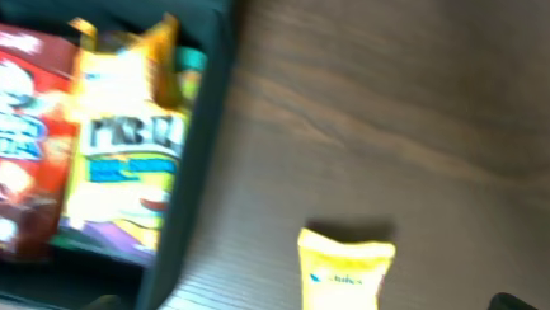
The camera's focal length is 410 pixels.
Estimate how far from the lens the point at (211, 38) is.
The estimated depth of the point at (211, 38) from the camera is 233 millimeters.
Give the depth of the point at (36, 46) relative to the camera.
The z-distance from the camera to the point at (36, 46) is 263 millimeters.
how far away is the point at (381, 281) from the camera in this shot
Measured from the camera, the point at (381, 281) is 300 millimeters away.
If you measured straight from the point at (211, 38) to the point at (381, 281) with a ruler, what would you get?
The direct distance between the point at (211, 38) and the point at (381, 281) works out to 207 millimeters.
I want to know how far the point at (310, 254) is from the point at (484, 75).
The Euclidean distance from the point at (310, 254) to the point at (484, 75) measures 193 millimeters.
Distance from camera to the point at (393, 3): does it exceed 140 millimeters?
Yes.
At what distance from the camera does the point at (414, 161) appear?
Seen from the camera, the point at (414, 161) lies at a depth of 307 millimeters.
Could you estimate how far the point at (484, 75) is from the camera?
The point at (484, 75) lies at roughly 313 millimeters from the camera.
